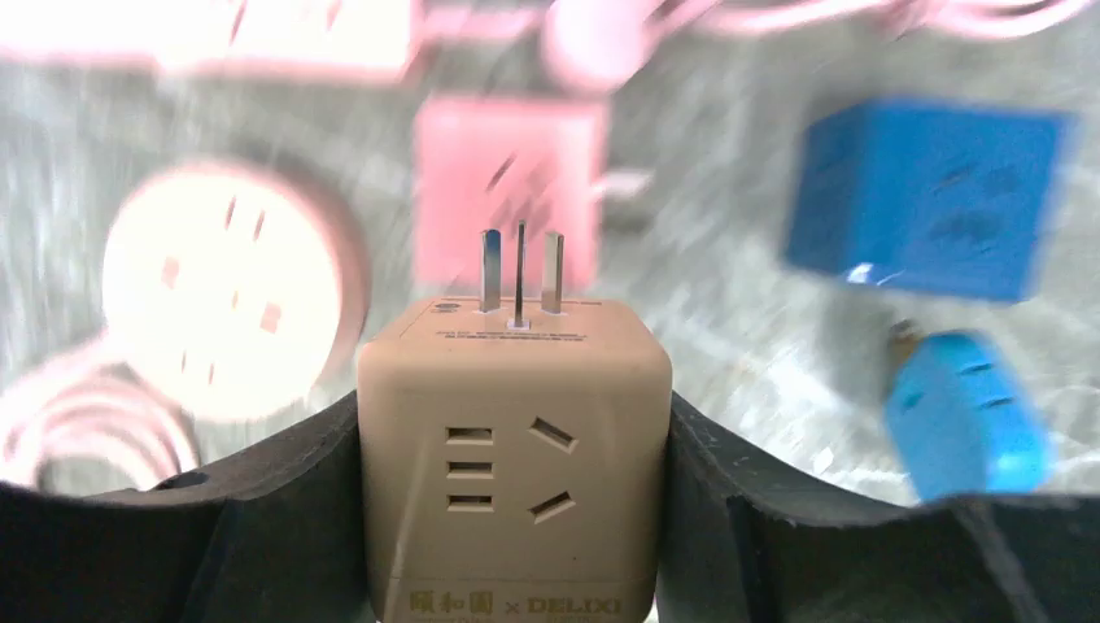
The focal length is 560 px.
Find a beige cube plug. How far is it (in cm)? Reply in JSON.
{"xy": [515, 467], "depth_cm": 9.5}
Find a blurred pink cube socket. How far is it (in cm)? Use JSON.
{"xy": [448, 181], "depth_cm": 18.0}
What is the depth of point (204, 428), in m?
0.266
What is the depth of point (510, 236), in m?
0.181
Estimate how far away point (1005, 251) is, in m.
0.171
